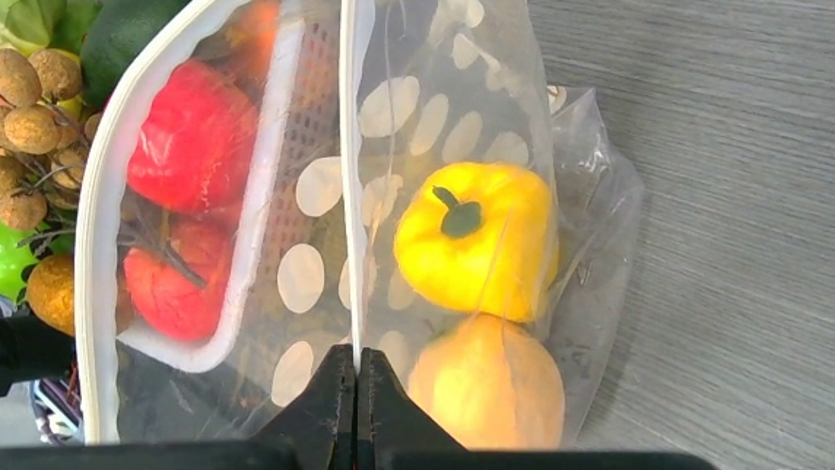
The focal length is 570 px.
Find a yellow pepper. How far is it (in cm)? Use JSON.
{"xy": [476, 248], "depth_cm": 24.3}
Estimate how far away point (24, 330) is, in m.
0.50
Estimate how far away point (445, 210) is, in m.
0.25
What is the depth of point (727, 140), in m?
0.28
